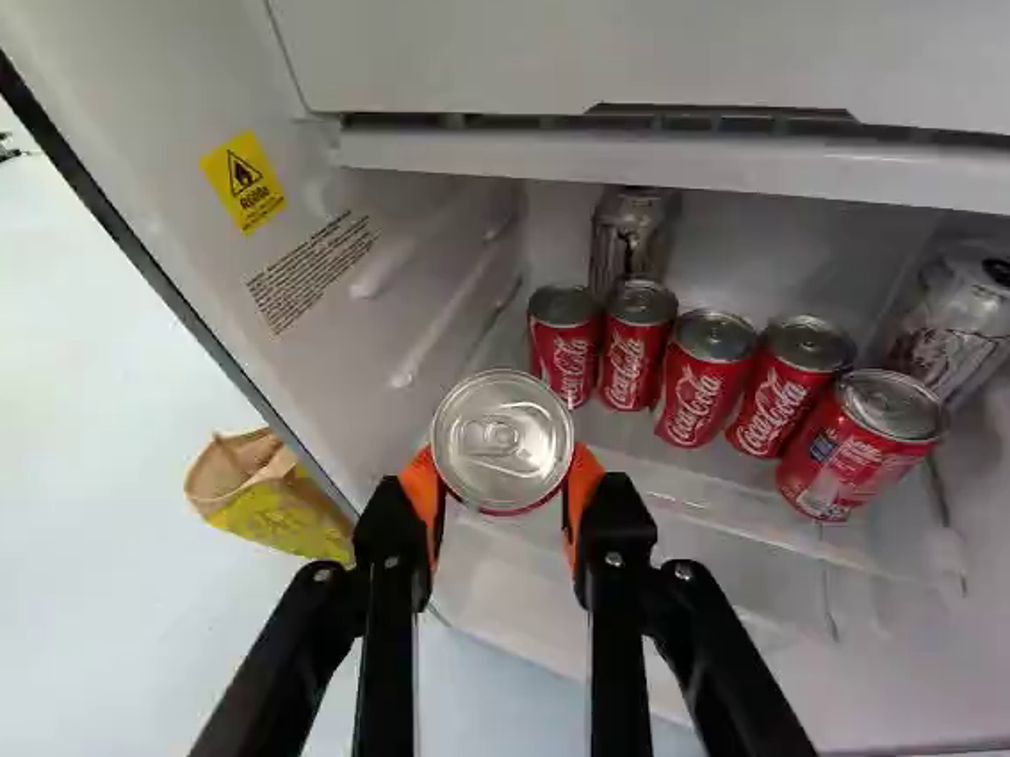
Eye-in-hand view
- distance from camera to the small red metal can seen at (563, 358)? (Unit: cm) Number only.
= 33.0
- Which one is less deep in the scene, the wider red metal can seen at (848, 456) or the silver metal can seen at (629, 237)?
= wider red metal can
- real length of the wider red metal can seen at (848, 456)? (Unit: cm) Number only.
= 11.1
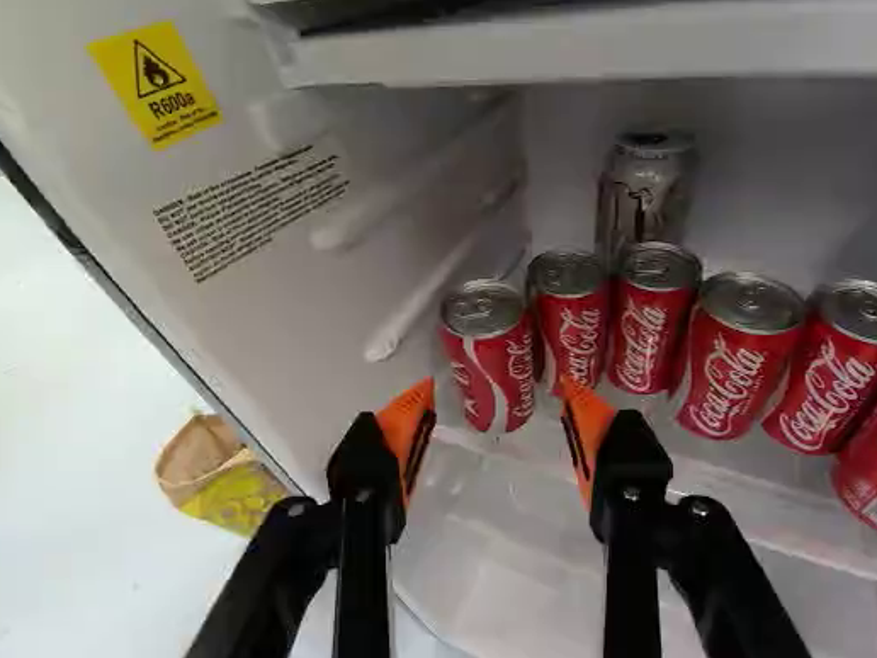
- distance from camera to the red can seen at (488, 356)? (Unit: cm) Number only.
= 24.2
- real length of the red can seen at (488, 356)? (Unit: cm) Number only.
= 10.9
